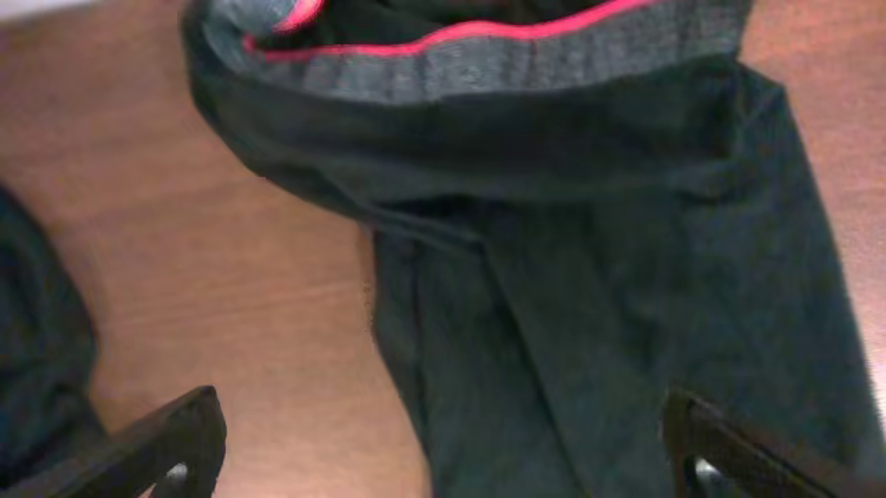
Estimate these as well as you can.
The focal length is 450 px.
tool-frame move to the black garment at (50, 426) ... 24.4 centimeters to the left; 14.8 centimeters down; 12.8 centimeters forward
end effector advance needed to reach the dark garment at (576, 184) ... 18.1 centimeters
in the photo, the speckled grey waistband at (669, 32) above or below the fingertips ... above
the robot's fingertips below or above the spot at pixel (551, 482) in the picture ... above
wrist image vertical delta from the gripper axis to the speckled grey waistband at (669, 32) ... 7.2 centimeters up
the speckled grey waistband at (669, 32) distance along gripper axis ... 21.6 centimeters
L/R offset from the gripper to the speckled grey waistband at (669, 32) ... 13.0 centimeters to the right
